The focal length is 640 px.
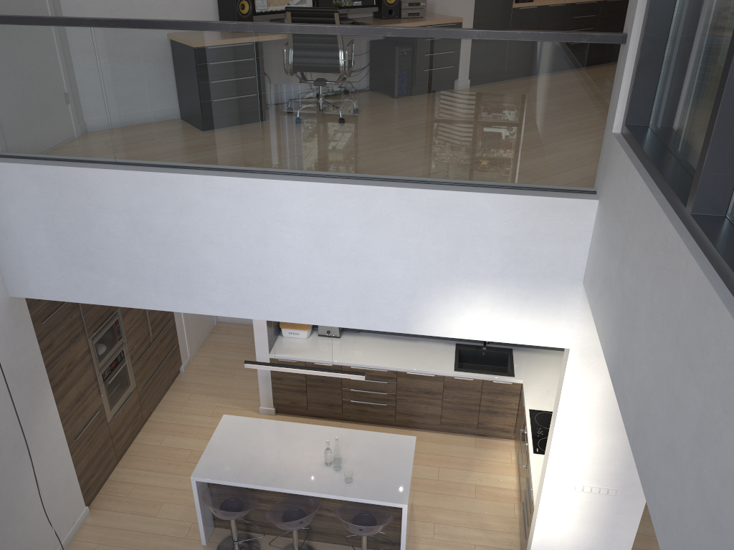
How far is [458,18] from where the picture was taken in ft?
22.1

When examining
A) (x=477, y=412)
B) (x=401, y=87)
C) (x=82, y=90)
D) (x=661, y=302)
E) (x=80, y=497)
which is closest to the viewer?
(x=661, y=302)

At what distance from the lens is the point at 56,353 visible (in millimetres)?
5358

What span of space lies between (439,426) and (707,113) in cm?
507

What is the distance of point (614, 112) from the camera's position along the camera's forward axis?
348 centimetres

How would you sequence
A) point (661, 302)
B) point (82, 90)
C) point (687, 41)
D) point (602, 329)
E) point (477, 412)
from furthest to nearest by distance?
point (477, 412), point (82, 90), point (602, 329), point (687, 41), point (661, 302)

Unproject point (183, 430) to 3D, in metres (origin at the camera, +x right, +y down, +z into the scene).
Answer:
(-2.04, 1.73, 7.07)

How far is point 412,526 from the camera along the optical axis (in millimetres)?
5961

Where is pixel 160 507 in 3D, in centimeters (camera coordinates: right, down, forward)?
(-200, 225, 614)

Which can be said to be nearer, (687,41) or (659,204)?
(659,204)

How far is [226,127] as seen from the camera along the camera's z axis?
155 inches

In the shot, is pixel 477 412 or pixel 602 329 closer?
pixel 602 329

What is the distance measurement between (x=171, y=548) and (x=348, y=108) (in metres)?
4.30

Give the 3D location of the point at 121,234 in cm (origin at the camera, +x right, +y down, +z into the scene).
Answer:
(-167, -27, 431)

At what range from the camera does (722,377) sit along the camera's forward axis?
186cm

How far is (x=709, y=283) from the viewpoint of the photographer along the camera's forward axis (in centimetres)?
201

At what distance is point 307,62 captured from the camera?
3677 mm

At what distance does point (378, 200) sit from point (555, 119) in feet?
3.69

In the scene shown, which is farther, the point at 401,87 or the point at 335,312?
the point at 335,312

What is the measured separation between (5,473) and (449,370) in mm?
4097

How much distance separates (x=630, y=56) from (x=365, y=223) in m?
1.74

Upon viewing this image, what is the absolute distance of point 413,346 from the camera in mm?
7066

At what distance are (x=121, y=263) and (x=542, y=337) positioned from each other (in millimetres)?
2921
